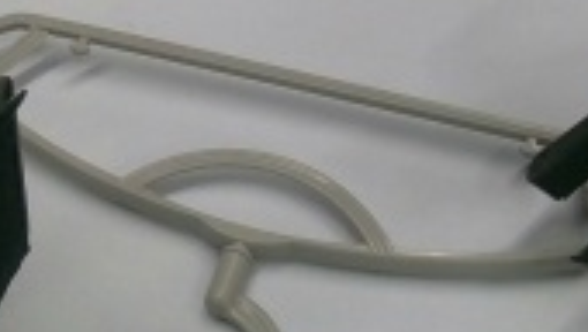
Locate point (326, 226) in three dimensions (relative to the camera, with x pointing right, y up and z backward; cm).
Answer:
(1.4, -2.5, -33.3)

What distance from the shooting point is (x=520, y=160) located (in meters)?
0.370

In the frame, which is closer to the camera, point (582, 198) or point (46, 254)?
point (46, 254)

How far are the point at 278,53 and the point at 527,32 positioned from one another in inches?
5.91

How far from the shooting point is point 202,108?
14.93 inches

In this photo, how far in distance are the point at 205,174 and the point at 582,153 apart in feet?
0.532

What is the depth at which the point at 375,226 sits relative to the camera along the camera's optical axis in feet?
1.073

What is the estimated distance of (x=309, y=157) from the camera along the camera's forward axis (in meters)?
0.361

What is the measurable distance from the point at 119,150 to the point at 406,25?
18.7 centimetres

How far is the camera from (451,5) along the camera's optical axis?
0.458 meters

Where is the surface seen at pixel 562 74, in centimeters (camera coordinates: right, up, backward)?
(14.7, 5.1, -41.9)

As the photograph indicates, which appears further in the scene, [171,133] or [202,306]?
[171,133]

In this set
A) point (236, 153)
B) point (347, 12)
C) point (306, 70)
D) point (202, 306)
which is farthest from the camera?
point (347, 12)

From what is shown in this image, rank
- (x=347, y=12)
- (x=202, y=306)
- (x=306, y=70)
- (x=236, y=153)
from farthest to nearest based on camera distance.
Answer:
1. (x=347, y=12)
2. (x=306, y=70)
3. (x=236, y=153)
4. (x=202, y=306)

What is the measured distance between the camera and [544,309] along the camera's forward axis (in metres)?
0.313

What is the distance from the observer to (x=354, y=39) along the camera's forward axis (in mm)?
427

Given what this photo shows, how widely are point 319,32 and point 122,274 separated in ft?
0.628

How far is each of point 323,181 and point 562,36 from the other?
0.635ft

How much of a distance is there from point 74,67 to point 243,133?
0.102 metres

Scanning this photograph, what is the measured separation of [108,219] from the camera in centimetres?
32.7

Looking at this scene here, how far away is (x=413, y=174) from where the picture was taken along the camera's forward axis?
1.177 feet

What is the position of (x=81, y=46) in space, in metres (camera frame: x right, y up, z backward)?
(-0.112, 0.062, -0.384)

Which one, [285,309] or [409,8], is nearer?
[285,309]
